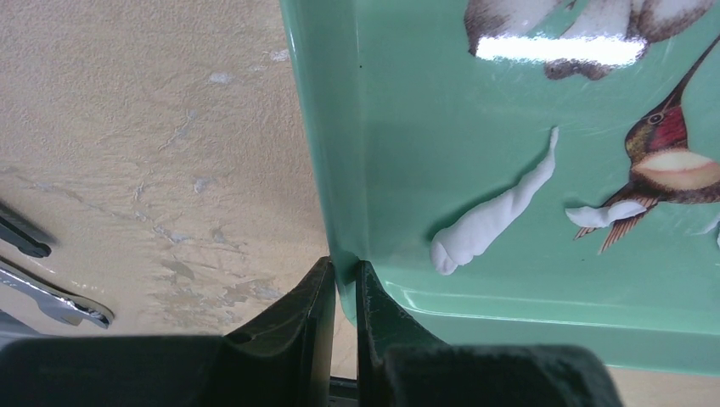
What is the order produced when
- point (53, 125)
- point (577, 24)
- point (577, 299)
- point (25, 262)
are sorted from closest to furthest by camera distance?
point (577, 24) < point (53, 125) < point (577, 299) < point (25, 262)

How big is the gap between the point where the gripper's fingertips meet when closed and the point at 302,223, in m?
0.026

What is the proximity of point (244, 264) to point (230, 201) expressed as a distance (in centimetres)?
5.0

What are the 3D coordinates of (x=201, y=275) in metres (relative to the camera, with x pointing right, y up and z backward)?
(-0.091, -0.039, -0.202)

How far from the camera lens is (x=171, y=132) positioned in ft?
0.405

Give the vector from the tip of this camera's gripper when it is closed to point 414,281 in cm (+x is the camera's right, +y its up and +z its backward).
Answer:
(3.0, -1.0, -1.9)

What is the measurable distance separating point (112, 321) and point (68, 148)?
191mm

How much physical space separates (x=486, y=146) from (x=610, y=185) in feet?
0.143

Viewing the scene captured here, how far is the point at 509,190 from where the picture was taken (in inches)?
4.82

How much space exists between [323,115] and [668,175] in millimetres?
107

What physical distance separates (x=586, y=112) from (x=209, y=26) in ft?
0.340

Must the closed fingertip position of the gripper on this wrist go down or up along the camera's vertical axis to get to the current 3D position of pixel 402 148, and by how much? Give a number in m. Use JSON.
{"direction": "up", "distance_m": 0.043}

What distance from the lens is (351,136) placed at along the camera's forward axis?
11.6 centimetres

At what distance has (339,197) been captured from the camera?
0.437 ft

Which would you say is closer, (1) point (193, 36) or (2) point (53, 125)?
(1) point (193, 36)

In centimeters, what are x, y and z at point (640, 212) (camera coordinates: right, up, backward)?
(9.3, -0.2, -12.3)

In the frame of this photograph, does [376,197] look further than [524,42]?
Yes

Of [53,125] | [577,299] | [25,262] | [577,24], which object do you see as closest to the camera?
[577,24]

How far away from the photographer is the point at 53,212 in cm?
17.0

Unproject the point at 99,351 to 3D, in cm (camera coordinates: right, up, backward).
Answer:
(-2.4, -1.3, -3.3)

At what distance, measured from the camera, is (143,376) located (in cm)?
3.2

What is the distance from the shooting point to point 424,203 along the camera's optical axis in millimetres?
132

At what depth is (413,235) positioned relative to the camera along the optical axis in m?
0.144

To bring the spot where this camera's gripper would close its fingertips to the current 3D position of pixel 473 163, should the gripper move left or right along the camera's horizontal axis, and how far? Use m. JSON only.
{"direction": "right", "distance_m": 0.042}

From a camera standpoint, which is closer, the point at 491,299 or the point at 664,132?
the point at 664,132

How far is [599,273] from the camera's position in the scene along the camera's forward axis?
5.89 inches

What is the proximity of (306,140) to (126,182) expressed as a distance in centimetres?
8.4
